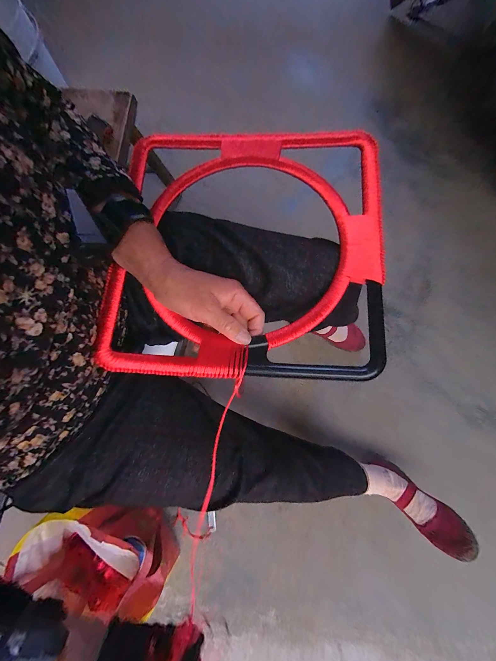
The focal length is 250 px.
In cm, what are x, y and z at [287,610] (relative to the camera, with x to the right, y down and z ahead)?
(10.8, 73.7, 65.2)

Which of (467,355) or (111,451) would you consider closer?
(111,451)

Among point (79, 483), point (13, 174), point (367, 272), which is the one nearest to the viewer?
point (13, 174)

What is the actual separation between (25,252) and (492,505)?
1.09 m

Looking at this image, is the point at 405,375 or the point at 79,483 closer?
the point at 79,483

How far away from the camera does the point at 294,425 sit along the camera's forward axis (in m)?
0.78

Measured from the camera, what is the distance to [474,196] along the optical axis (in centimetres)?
92.6

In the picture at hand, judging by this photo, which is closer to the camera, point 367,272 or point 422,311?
point 367,272

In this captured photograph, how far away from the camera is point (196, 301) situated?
25.8 cm

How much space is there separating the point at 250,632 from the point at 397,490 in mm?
533

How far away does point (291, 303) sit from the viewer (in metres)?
0.30

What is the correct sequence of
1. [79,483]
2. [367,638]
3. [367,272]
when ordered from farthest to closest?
[367,638] → [79,483] → [367,272]

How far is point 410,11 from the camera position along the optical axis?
54.67 inches

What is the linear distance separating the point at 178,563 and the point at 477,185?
1.61 m

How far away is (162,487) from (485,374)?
0.97 meters

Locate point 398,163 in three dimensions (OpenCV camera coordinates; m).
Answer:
(0.649, -0.715, 1.044)

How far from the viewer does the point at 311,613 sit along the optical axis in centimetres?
64.4

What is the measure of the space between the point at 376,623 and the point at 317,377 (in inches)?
34.21

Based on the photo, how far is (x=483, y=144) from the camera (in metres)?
0.85

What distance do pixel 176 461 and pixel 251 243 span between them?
1.020 feet

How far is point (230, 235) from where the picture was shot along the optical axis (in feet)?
1.00

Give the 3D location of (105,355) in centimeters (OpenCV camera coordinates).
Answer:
(-16.2, 2.9, 29.3)

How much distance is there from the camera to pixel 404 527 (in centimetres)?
66.9
